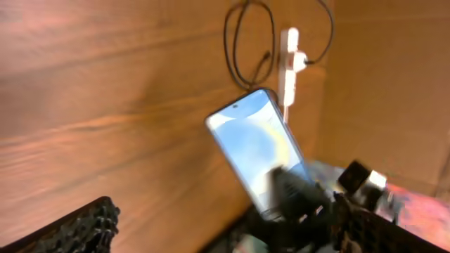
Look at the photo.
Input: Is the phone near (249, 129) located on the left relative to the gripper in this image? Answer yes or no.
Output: no
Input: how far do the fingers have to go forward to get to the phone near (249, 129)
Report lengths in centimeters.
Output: ~15.9 cm
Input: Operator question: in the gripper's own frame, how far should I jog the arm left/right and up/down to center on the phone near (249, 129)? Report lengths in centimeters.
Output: right by 2.7 cm, down by 4.4 cm
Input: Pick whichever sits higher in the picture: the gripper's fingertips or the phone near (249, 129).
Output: the phone near (249, 129)
